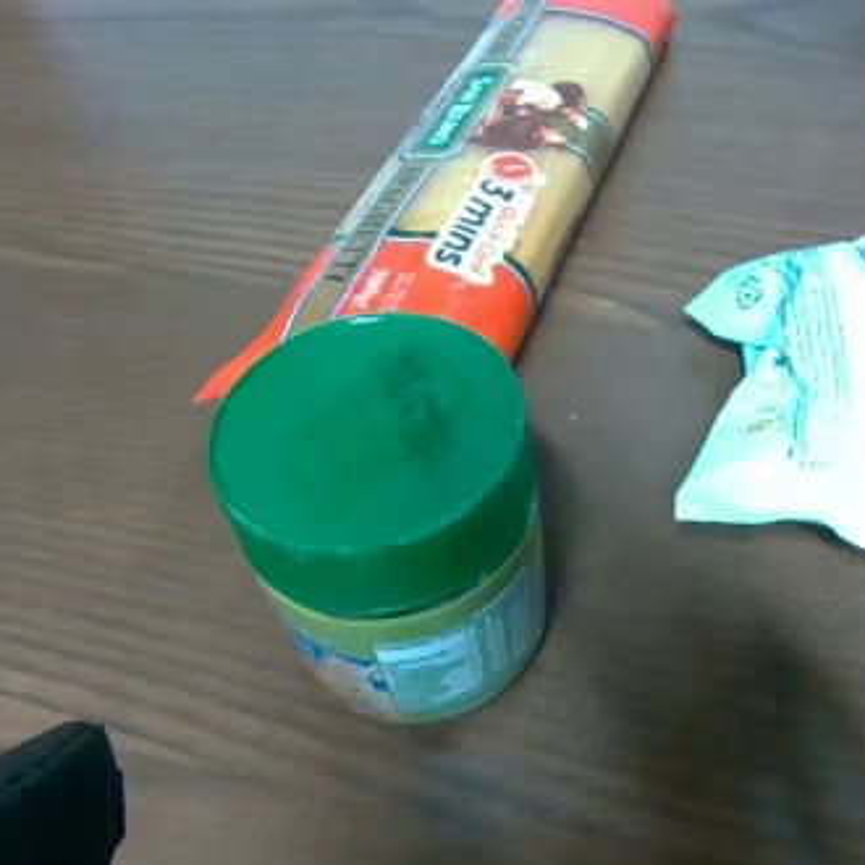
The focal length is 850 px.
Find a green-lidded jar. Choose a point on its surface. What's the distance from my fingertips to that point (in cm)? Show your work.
Where the fingertips would meet: at (520, 774), depth: about 9.5 cm
Green-lidded jar: at (370, 441), depth: about 17.0 cm
Ahead = object depth - fingertip depth = 17.0 - 9.5 = 7.5 cm
Right of the fingertips: about -3.1 cm
Down from the fingertips: about -4.0 cm
Total distance = sqrt(ahead^2 + right^2 + down^2) = sqrt(7.5^2 + (-3.1)^2 + (-4.0)^2) = 9.0 cm
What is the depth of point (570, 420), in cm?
28.1
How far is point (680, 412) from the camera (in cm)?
28.0
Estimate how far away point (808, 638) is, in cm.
22.7
